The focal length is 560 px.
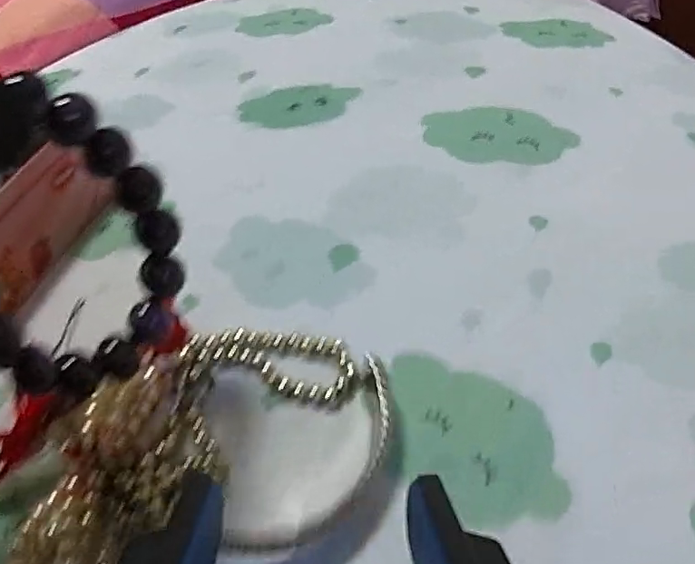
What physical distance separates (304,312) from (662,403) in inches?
4.75

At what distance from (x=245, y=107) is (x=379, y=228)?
12.9cm

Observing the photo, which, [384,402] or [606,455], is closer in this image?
[606,455]

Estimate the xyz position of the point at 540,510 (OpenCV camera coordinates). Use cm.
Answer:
(5.2, 5.8, 13.1)

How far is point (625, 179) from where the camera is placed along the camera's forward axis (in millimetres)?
211

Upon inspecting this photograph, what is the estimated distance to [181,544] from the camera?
0.086m

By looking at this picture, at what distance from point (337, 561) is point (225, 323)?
0.307 feet

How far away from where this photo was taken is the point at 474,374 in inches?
6.43

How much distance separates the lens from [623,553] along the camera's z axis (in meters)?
0.117

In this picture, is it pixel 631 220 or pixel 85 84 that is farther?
pixel 85 84

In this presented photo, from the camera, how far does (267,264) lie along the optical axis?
0.685ft

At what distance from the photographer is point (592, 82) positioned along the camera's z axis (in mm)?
262

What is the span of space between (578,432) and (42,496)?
167 mm

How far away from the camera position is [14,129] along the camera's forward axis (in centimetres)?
9.3

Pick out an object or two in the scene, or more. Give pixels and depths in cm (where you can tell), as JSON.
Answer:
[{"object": "round table", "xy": [594, 183], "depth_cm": 21.2}, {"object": "red tassel", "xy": [0, 446], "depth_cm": 15.5}, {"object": "silver bangle", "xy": [376, 429]}]

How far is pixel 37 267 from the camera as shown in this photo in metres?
0.221

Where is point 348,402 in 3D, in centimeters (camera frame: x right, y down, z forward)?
(0.1, 3.6, 16.3)

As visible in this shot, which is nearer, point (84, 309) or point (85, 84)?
point (84, 309)
